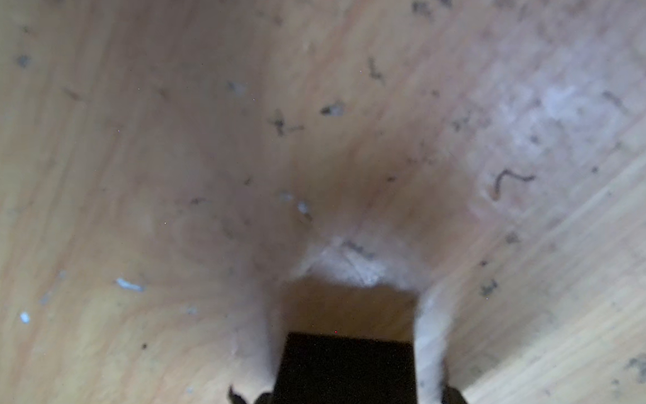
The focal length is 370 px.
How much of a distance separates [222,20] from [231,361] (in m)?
0.08

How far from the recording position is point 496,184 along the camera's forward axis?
0.225 ft

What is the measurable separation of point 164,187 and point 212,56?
0.03m

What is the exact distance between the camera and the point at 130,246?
8.9cm

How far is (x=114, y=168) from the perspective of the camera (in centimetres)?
8.0

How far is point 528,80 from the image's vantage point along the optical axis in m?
0.06

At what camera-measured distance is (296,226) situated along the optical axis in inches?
3.13

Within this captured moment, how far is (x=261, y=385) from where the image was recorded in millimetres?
104

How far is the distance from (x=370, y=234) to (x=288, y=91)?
3.1 cm

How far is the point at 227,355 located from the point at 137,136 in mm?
56

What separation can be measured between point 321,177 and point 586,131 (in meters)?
0.05

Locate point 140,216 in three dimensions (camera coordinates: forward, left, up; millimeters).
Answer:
(84, 39, -3)

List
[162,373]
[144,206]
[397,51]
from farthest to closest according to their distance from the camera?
[162,373] → [144,206] → [397,51]

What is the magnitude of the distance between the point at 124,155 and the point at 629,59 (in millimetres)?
92

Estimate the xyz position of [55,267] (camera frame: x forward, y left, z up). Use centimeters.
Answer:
(9.5, 6.4, -1.5)

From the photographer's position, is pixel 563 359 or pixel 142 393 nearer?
pixel 563 359

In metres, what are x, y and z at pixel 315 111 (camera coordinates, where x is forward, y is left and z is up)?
(0.068, 0.001, 0.015)

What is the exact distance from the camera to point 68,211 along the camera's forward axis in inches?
3.41

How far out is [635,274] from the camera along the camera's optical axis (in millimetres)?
72

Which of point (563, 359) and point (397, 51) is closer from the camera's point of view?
point (397, 51)

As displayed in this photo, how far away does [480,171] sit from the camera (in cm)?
6.8

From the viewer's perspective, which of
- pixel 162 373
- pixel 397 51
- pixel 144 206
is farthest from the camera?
pixel 162 373

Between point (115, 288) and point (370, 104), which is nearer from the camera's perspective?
point (370, 104)
